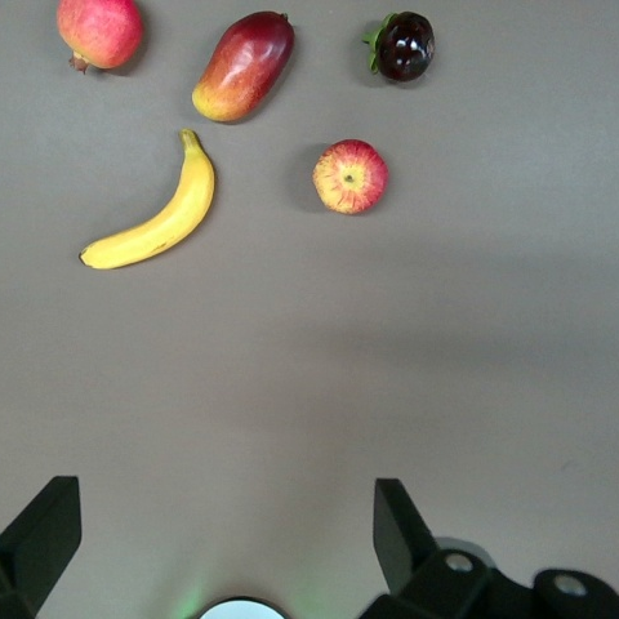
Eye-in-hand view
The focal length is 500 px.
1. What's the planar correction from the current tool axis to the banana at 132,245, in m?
Shift 0.130 meters left and 0.104 meters up.
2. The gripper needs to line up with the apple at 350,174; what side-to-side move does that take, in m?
0.101 meters right, roughly.
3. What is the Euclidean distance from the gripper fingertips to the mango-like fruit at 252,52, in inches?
About 17.5 inches from the mango-like fruit at 252,52.
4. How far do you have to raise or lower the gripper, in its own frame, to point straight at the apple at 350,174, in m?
The gripper should go 0.172 meters up.
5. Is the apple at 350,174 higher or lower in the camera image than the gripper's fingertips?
In the camera image, the apple at 350,174 appears higher than the gripper's fingertips.
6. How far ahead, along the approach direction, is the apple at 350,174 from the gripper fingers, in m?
About 0.348 meters.
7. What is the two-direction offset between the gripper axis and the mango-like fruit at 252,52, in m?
Go 0.004 meters right and 0.287 meters up.
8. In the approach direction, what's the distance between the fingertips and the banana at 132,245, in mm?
399 millimeters in the pointing direction.
